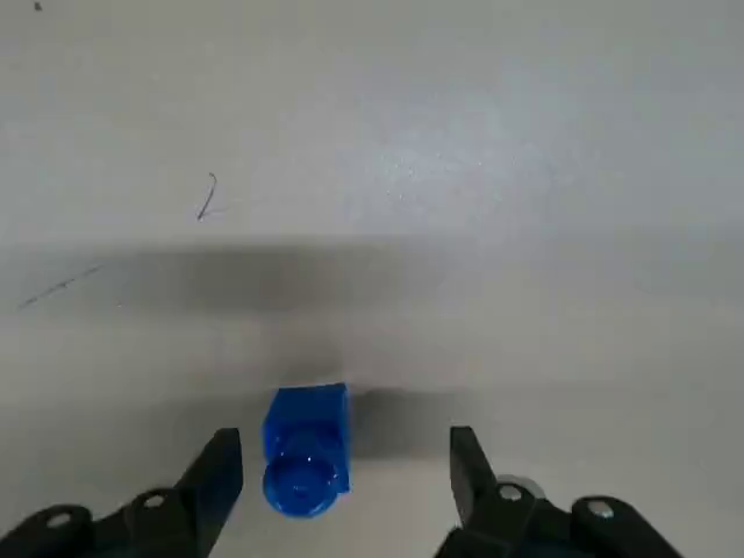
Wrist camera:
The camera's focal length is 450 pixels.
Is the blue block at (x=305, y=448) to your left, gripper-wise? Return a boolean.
true
